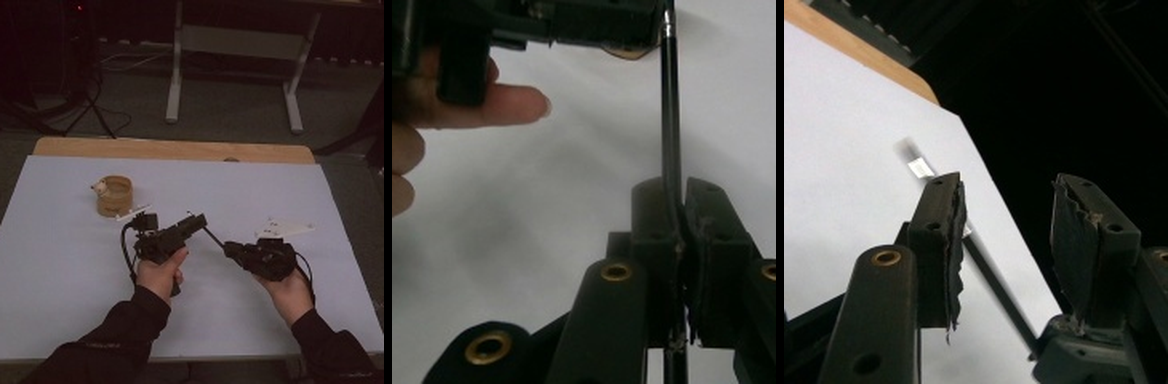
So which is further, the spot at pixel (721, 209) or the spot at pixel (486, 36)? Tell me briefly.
The more distant is the spot at pixel (486, 36).
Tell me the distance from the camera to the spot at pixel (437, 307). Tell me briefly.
Close to 22.5 centimetres.
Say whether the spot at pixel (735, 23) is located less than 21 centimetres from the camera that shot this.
No
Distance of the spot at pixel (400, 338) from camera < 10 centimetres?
No
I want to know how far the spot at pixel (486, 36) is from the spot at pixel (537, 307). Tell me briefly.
Around 13.4 centimetres.
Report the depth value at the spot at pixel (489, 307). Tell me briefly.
21.6 centimetres or so.
